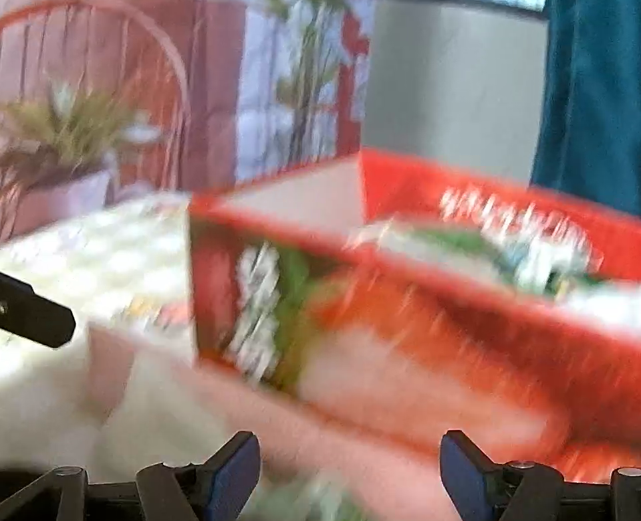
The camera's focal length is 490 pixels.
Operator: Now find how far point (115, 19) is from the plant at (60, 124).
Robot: ~159 mm
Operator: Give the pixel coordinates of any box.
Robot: (441, 324)
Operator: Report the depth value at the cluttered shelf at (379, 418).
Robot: not found
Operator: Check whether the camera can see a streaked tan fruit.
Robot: no
